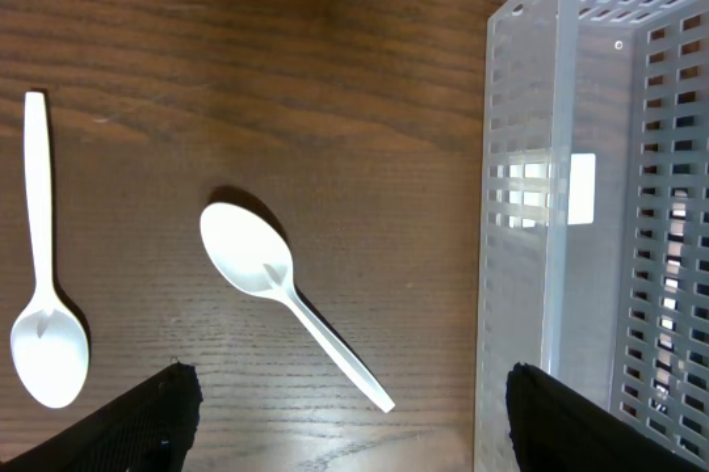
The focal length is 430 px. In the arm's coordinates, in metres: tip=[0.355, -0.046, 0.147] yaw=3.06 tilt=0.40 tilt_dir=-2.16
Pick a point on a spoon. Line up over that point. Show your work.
Spoon: at (247, 249)
Going straight down, the gripper lands at: (293, 267)
Error right in the image ~ -0.025 m
Error up in the image ~ 0.011 m
Image right, in the arm's axes = (cos(yaw), sin(yaw)) = (cos(3.06), sin(3.06)) = (-0.997, 0.082)
Image up, in the arm's axes = (-sin(yaw), cos(yaw)) = (-0.082, -0.997)
Move = error right * image right + error up * image up = -0.025 * (-0.997, 0.082) + 0.011 * (-0.082, -0.997) = (0.024, -0.013) m
New position = tip + move = (0.355, -0.046) + (0.024, -0.013) = (0.379, -0.059) m
Length of the move = sqrt(0.024**2 + (-0.013)**2) = 0.027 m
Lined up to begin with (within 0.02 m)? 0.027 >= 0.02, so no
